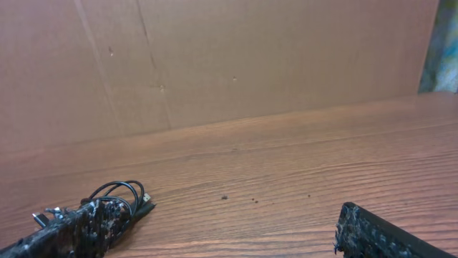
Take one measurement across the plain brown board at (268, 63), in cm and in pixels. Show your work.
True size ≈ 67.3 cm
Edges: (157, 63), (422, 63)
Apparent size = 422 - 157 = 265 px
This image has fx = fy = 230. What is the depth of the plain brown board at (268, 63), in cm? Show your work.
Depth = focal length · true size / apparent size = 230 · 67.3 / 265 = 58.4 cm
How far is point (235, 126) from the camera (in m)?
0.604
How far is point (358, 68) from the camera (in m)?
0.589
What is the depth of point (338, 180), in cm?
36.4
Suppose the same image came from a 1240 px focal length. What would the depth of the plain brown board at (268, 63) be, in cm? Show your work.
Depth = focal length · true size / apparent size = 1240 · 67.3 / 265 = 314.9 cm
